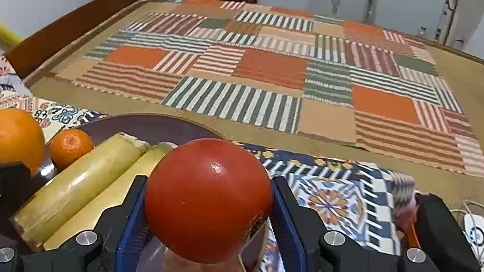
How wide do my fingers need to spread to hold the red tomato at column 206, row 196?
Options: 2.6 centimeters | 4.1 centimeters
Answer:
4.1 centimeters
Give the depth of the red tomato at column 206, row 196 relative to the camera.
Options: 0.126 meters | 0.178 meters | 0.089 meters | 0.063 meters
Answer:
0.089 meters
